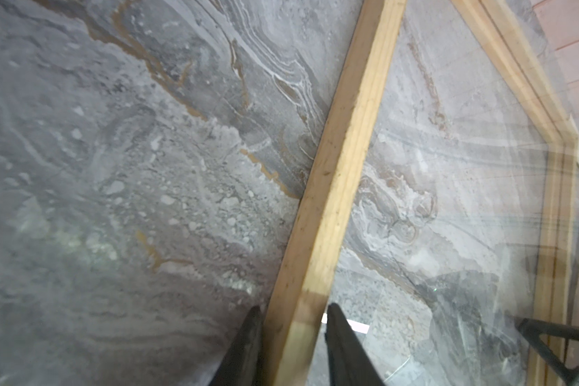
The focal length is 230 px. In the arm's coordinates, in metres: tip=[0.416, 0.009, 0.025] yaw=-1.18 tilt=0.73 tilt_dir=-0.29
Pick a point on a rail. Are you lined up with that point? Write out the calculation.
Rail: pixel (343, 158)
Spot straight below the gripper: (292, 319)
Gap right in the picture ≈ 0.020 m
Gap up in the picture ≈ 0.062 m
Picture right, in the arm's axes = (cos(yaw), sin(yaw)) = (cos(-1.18), sin(-1.18)) = (0.381, -0.925)
Picture up, in the arm's axes = (-sin(yaw), cos(yaw)) = (0.925, 0.381)
Move = gap right × picture right + gap up × picture up = 0.020 × (0.381, -0.925) + 0.062 × (0.925, 0.381) = (0.065, 0.005) m
New position = tip + move = (0.416, 0.009) + (0.065, 0.005) = (0.481, 0.014) m
Length of the move = √(0.065² + 0.005²) = 0.065 m
Lined up (within 0.02 m)? 0.065 ≥ 0.02, so no
